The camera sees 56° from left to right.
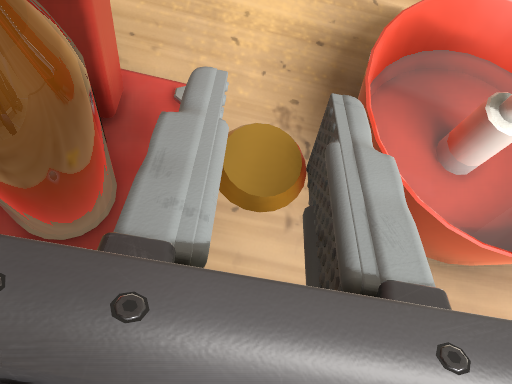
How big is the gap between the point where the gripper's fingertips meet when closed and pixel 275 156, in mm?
12

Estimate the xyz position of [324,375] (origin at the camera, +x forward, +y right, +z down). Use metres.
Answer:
(0.059, 0.008, 0.022)

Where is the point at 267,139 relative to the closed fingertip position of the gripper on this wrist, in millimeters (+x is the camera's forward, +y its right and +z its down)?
(6, -1, 5)

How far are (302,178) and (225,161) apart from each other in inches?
1.01

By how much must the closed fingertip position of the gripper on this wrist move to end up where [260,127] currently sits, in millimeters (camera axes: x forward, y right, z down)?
(8, -3, 1)

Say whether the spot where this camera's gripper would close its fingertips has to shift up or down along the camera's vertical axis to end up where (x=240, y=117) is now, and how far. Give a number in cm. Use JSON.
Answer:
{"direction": "up", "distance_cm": 3.3}

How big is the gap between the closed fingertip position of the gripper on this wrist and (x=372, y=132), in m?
0.146

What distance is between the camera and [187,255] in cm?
8.4

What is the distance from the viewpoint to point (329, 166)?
117mm

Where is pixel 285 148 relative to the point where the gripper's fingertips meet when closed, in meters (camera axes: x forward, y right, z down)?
(0.006, 0.005, 0.008)

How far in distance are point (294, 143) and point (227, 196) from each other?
28 mm

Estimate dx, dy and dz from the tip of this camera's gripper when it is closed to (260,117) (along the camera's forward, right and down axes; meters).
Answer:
(0.207, -0.001, -0.033)

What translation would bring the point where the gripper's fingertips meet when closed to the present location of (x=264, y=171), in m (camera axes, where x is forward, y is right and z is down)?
(0.002, -0.002, 0.016)

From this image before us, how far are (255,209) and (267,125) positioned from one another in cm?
2.8

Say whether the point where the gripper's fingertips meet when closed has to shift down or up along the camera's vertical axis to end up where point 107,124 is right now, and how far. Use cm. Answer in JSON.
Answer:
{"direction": "up", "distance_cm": 2.3}

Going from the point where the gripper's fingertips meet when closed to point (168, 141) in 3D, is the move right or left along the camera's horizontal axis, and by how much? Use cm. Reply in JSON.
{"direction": "left", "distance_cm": 2.4}

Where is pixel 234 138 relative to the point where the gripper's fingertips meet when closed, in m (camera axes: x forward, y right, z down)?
(0.005, -0.011, 0.005)

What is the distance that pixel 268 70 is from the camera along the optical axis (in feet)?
1.231

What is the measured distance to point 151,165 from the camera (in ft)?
0.327

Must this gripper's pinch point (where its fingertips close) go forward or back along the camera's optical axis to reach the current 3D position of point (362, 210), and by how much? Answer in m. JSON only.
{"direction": "back", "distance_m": 0.049}
